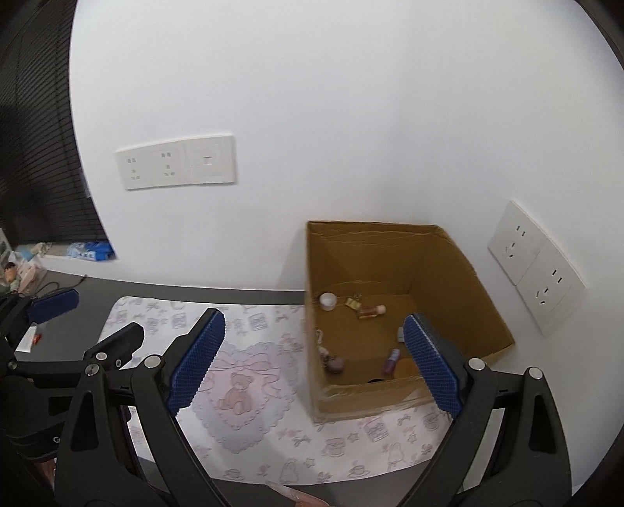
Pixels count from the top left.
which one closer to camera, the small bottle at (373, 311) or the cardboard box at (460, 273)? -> The cardboard box.
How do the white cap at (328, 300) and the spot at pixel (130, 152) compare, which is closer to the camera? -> The spot at pixel (130, 152).
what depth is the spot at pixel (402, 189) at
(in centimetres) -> About 42.7 centimeters.
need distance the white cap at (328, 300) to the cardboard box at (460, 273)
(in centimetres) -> About 28.2 centimeters.
